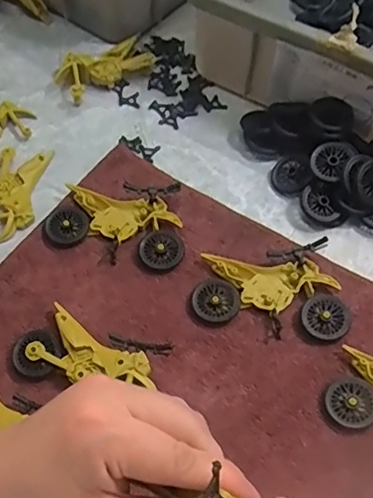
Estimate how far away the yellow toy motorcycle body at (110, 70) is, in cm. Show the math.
Endpoints: (53, 79), (138, 38)
Real span ≈ 9.6 cm
Span in the image = √((138 - 53)² + (79 - 38)²) = 94 px
Focal length ≈ 520 px
Depth = focal length · real span / span in the image = 520 · 9.6 / 94 = 53.1 cm
